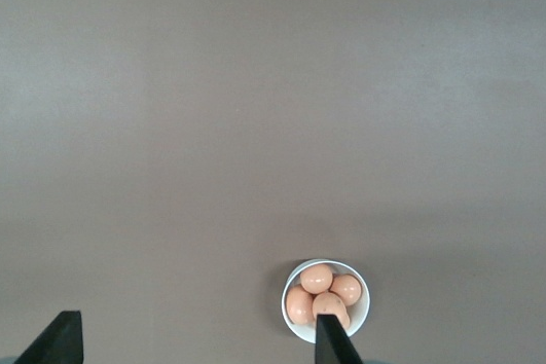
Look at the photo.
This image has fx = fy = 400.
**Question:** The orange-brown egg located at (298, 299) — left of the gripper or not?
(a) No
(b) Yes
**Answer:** a

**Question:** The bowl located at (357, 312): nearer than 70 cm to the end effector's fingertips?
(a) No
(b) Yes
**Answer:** b

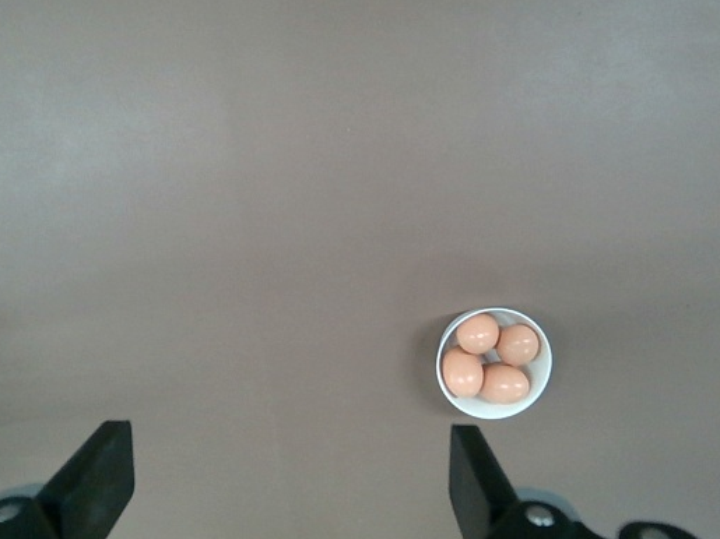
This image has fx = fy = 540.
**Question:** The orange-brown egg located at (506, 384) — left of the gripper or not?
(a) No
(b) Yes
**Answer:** a

